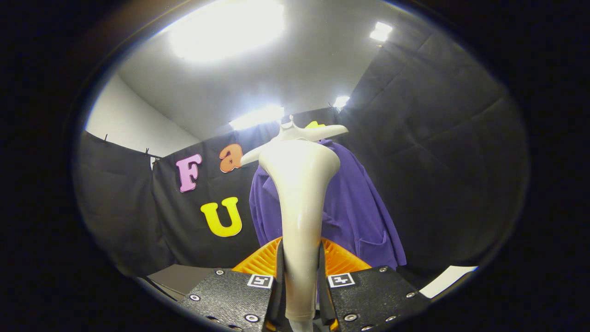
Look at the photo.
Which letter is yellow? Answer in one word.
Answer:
U
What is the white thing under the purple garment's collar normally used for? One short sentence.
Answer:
It is a hanger, used for hanging up clothes.
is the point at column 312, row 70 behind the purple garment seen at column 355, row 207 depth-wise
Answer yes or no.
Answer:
yes
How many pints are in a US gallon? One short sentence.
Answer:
There are 8 pints in a US gallon.
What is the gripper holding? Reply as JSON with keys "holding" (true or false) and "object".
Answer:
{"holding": true, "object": "smooth cream-white object with a long handle"}
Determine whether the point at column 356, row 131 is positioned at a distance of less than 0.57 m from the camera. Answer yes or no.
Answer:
no
